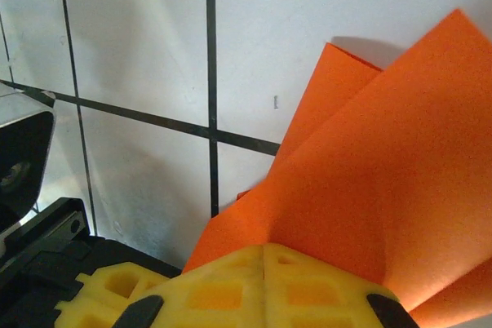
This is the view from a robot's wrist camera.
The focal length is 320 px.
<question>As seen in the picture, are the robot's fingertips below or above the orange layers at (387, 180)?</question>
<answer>below</answer>
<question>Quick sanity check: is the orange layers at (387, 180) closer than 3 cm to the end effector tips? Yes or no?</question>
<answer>no</answer>
